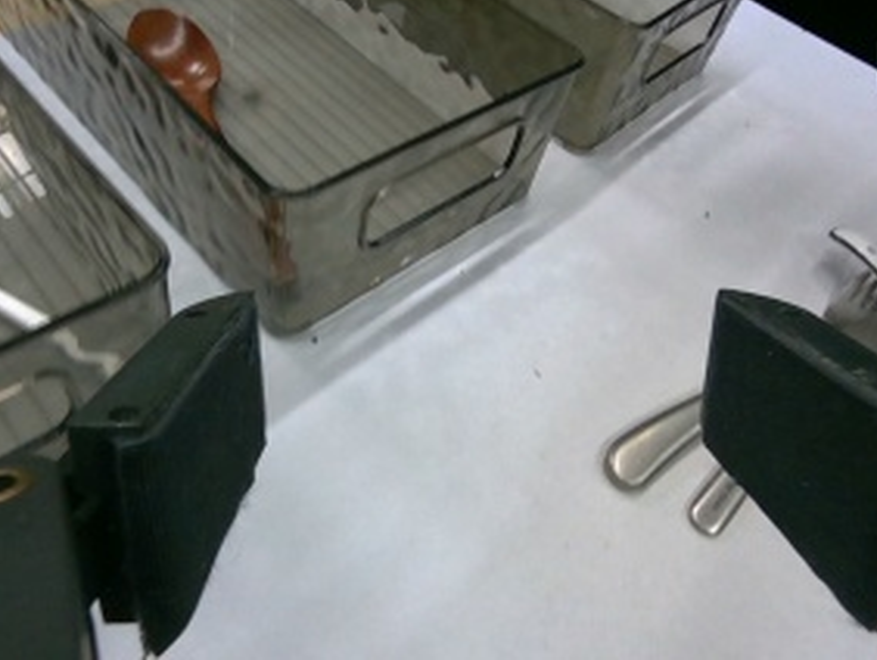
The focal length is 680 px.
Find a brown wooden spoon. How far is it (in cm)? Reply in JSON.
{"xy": [169, 42], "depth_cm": 32.1}
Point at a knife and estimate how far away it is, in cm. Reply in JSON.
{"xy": [654, 443], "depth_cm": 25.4}
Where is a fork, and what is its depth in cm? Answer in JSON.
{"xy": [859, 297], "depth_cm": 31.7}
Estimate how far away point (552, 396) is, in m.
0.261
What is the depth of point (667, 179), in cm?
36.0
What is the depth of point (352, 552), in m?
0.212
